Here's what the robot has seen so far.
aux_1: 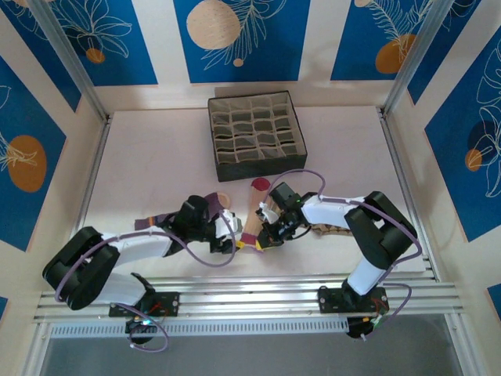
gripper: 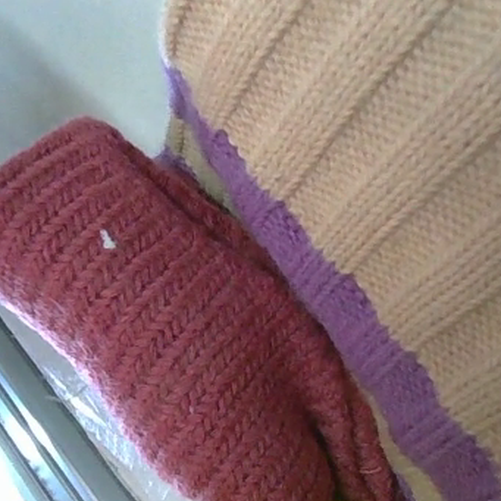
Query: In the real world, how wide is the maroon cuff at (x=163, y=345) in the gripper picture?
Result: approx. 2.9 centimetres
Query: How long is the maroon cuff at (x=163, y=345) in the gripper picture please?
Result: approx. 6.2 centimetres
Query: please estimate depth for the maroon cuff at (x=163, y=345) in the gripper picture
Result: approx. 7.3 centimetres
